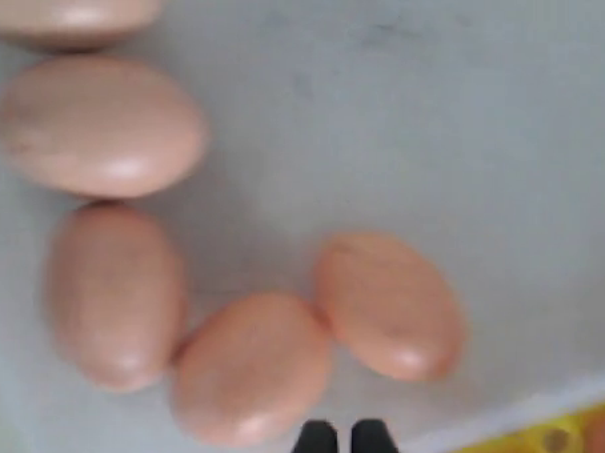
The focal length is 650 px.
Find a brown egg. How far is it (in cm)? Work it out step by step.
Location: (91, 125)
Endpoints: (99, 56), (99, 197)
Span in the image = 197 - 56 = 141 px
Actual span ≈ 3.9 cm
Distance from the camera = focal length · actual span / span in the image = 650 · 3.9 / 141 = 18.0 cm
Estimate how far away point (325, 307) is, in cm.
20.4
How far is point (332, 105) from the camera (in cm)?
23.3
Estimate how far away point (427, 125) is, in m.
0.240
